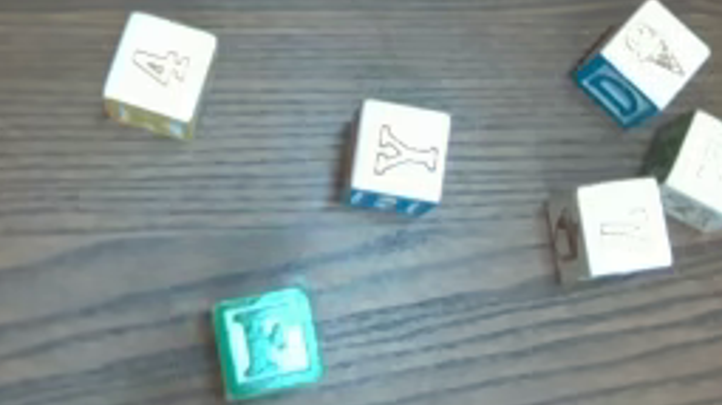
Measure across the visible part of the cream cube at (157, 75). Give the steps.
Actual size ~ 3.0 cm
Endpoints: (114, 63), (204, 88)
Apparent size = sqrt((204 - 114)**2 + (88 - 63)**2) = 93 px
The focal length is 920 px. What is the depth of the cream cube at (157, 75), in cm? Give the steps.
Distance = focal length * actual size / apparent size = 920 * 3.0 / 93 = 29.7 cm
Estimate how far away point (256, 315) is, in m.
0.285
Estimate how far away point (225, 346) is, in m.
0.283
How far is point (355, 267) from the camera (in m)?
0.323
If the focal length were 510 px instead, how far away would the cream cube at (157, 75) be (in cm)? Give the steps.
Distance = focal length * actual size / apparent size = 510 * 3.0 / 93 = 16.5 cm
